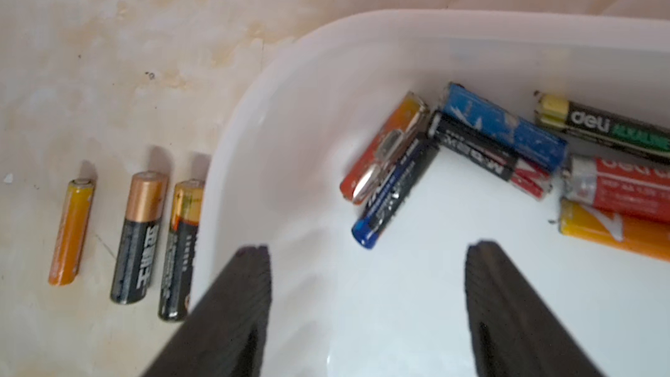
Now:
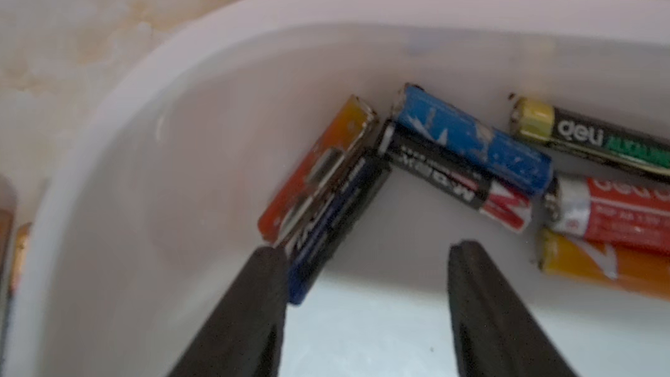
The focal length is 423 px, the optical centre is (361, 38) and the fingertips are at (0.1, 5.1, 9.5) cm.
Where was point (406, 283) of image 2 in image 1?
[449, 238]
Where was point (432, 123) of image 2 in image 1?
[469, 113]
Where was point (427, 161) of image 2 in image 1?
[466, 142]
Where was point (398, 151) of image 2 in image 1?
[443, 134]
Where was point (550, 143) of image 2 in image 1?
[566, 129]
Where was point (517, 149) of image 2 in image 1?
[538, 134]
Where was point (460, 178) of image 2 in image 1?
[492, 155]
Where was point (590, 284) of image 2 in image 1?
[600, 244]
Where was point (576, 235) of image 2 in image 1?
[587, 203]
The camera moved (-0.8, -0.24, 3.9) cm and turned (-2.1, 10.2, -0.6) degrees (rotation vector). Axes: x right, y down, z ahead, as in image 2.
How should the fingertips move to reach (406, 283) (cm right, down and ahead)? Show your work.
Same point in image 1: (449, 238)
Lens distortion: small
Without the rotation = (449, 238) rotated by (2.1, -10.2, 0.6) degrees = (370, 216)
Parallax in y = 216 - 283 = -67 px
Pixels from centre = 216 - 38 = 178 px
Depth = (focal length · move down - pixels from centre · move ahead) / parallax = (423 · (-0.24) - 178 · 3.9) / (-67) = (-101.52 - 694.2) / (-67) = -795.72 / (-67) = 11.9 cm
Right of the camera ≈ 1.2 cm
Down from the camera ≈ 6.4 cm
Offset = (right, down, depth) - fingertips = (1.2, 6.4, 11.9) - (0.1, 5.1, 9.5) = (1.1, 1.3, 2.4) cm
Between the fingers? no
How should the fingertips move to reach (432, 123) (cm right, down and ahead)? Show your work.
Same point in image 1: (469, 113)
Lens distortion: small
Without the rotation = (469, 113) rotated by (2.1, -10.2, 0.6) degrees = (390, 96)
Parallax in x = 390 - 432 = -42 px
Pixels from centre = 390 - 361 = 29 px
Depth = (focal length · move right - pixels from centre · move ahead) / parallax = (423 · (-0.8) - 29 · 3.9) / (-42) = (-338.4 - 113.1) / (-42) = -451.5 / (-42) = 10.8 cm
Right of the camera ≈ 1.8 cm
Down from the camera ≈ 2.0 cm
Offset = (right, down, depth) - fingertips = (1.8, 2.0, 10.8) - (0.1, 5.1, 9.5) = (1.7, -3.1, 1.3) cm
Between the fingers? no
